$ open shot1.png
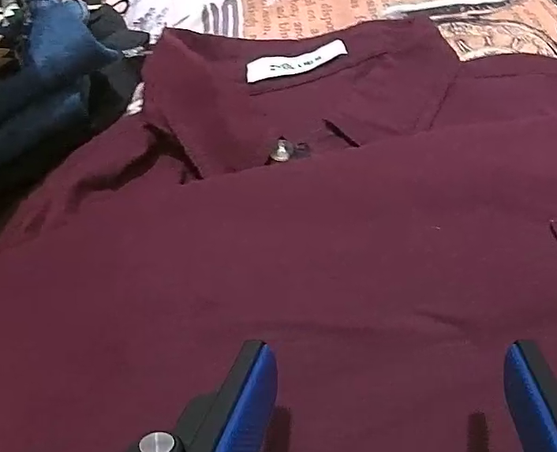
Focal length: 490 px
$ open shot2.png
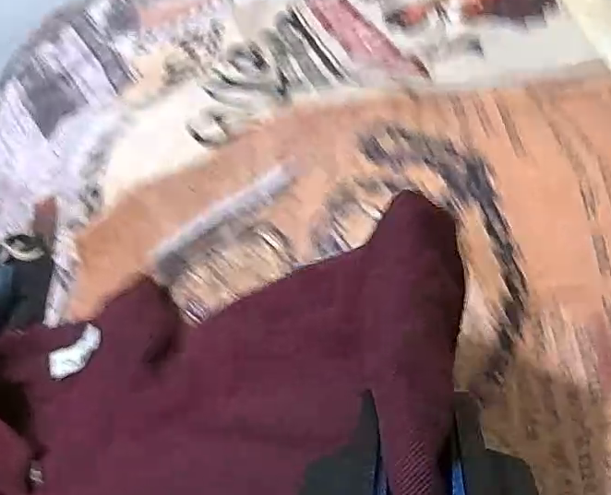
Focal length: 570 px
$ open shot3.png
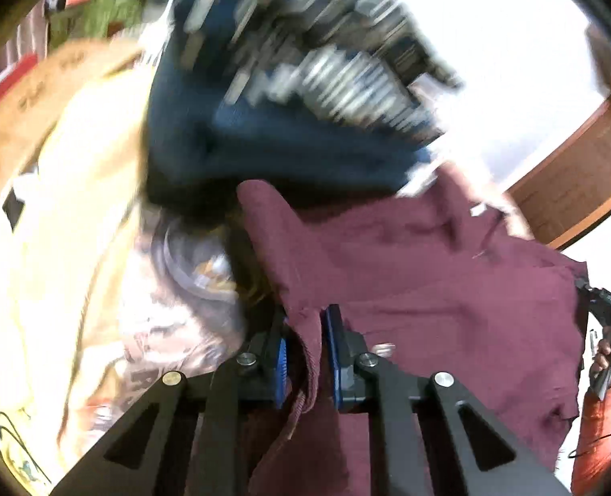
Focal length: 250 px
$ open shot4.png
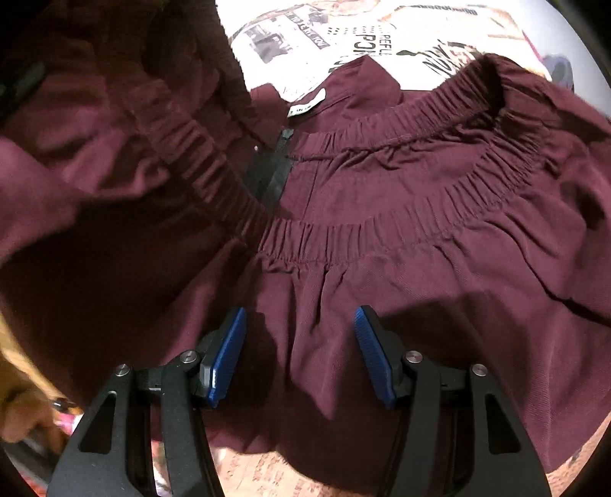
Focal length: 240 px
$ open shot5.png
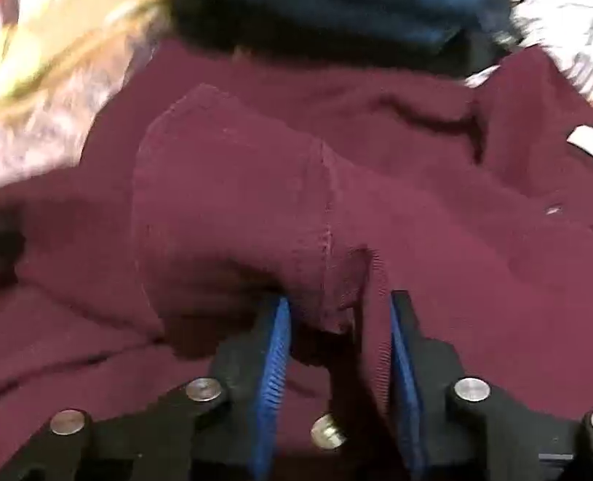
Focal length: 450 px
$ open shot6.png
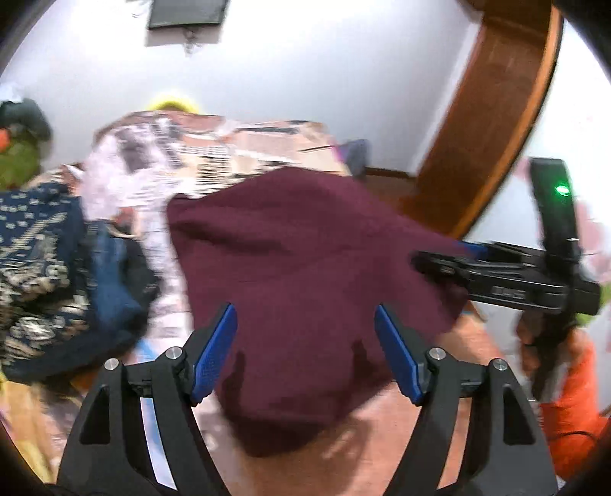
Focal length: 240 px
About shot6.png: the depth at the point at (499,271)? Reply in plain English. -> The distance from the camera to the point at (499,271) is 10.8 cm.
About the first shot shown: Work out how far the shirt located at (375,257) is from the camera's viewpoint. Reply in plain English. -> The distance between the lens and the shirt located at (375,257) is 19.1 cm.
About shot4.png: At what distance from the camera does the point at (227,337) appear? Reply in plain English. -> Relative to the camera, the point at (227,337) sits at a depth of 8.6 cm.
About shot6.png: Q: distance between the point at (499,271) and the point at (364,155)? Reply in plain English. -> The vector from the point at (499,271) to the point at (364,155) has a length of 142.4 cm.
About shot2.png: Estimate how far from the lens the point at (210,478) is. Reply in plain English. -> The point at (210,478) has a depth from the camera of 20.2 cm.
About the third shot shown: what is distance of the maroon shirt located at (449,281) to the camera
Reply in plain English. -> The maroon shirt located at (449,281) has a depth from the camera of 19.1 cm.
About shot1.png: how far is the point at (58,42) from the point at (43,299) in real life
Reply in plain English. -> Between the point at (43,299) and the point at (58,42), the distance is 13.6 cm.
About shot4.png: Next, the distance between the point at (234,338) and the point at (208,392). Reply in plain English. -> Going straight from the point at (234,338) to the point at (208,392) covers 3.1 cm.
